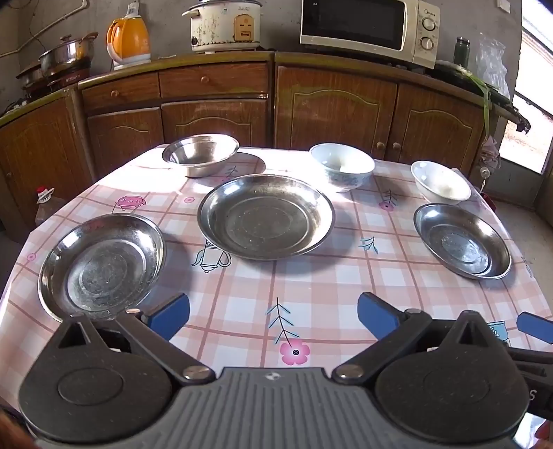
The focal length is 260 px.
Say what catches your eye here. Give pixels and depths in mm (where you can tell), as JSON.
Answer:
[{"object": "blue-patterned bowl", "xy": [342, 167]}, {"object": "rice cooker", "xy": [224, 23], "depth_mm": 699}, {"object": "orange kettle", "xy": [127, 41], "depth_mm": 706}, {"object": "checked tablecloth", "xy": [311, 276], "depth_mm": 339}, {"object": "microwave", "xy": [366, 27], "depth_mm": 615}, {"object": "white bowl", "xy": [440, 183], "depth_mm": 532}]

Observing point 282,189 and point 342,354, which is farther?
point 282,189

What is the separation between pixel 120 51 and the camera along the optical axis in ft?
2.326

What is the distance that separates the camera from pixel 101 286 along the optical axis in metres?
0.298

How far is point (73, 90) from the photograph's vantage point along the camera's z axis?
0.693 meters

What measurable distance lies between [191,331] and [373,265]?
261 millimetres

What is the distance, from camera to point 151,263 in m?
0.335

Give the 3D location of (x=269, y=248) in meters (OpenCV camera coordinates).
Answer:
(-0.011, 0.035, 0.377)

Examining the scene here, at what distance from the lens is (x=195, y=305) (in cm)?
29.8

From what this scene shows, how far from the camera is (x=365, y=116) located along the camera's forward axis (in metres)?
0.740

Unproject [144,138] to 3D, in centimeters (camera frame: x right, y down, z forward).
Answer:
(-48.4, -32.3, 83.5)

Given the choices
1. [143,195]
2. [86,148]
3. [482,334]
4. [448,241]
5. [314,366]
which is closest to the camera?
[482,334]

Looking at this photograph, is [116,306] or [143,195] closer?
[116,306]

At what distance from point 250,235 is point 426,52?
2.731ft

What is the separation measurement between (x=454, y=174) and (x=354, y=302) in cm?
44.6

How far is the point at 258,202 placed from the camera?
0.462 metres

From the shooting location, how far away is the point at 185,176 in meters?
0.531

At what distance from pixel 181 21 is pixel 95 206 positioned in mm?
1108
